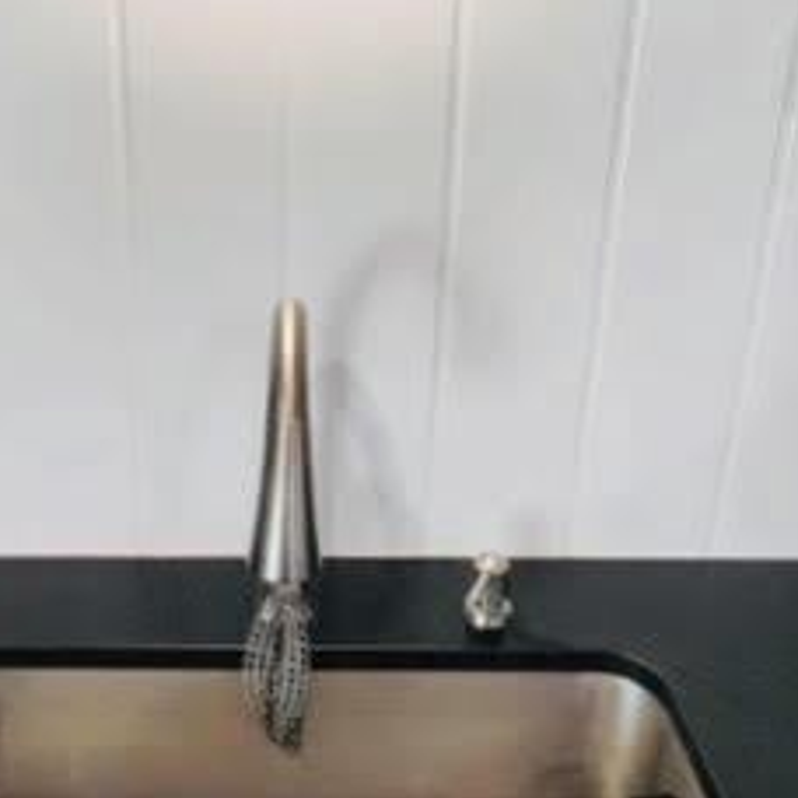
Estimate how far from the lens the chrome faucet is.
984 mm
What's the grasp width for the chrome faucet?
50 mm
